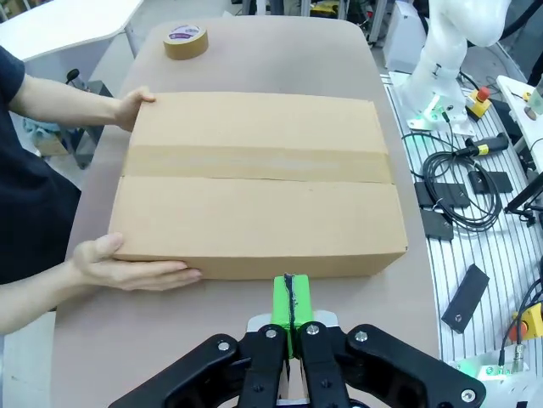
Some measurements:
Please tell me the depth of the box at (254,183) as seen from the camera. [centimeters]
roughly 37.9 centimeters
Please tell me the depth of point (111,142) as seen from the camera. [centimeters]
roughly 54.1 centimeters
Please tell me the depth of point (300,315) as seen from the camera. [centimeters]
roughly 11.8 centimeters
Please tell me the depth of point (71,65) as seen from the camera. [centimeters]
roughly 209.9 centimeters
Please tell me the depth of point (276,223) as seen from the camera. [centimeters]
roughly 35.4 centimeters
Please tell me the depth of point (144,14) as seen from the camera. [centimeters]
roughly 254.2 centimeters
